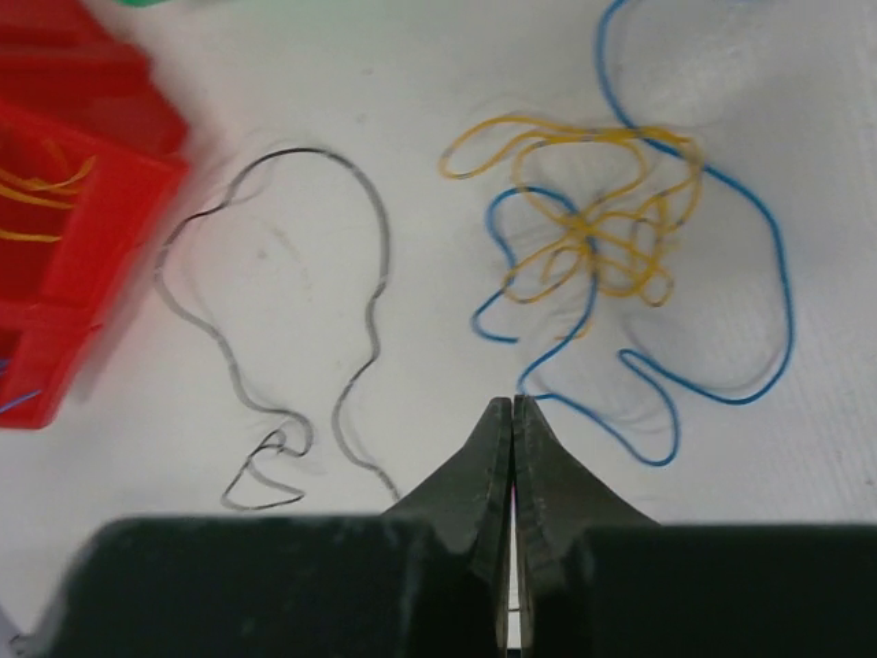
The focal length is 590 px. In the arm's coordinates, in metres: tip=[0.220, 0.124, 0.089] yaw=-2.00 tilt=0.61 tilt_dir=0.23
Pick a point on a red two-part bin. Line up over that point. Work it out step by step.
Red two-part bin: pixel (59, 126)
Going straight down, the gripper lands at: (598, 306)
Error right in the image ≈ -0.178 m
Error up in the image ≈ 0.062 m
Image right, in the arm's axes = (cos(yaw), sin(yaw)) = (cos(-2.00), sin(-2.00)) = (-0.416, -0.909)
Image up, in the arm's axes = (-sin(yaw), cos(yaw)) = (0.909, -0.416)
Move = error right × image right + error up × image up = -0.178 × (-0.416, -0.909) + 0.062 × (0.909, -0.416) = (0.130, 0.136) m
New position = tip + move = (0.220, 0.124) + (0.130, 0.136) = (0.350, 0.260) m
Distance to move = √(0.130² + 0.136²) = 0.188 m
Lined up before moving (within 0.02 m)? 0.188 ≥ 0.02, so no
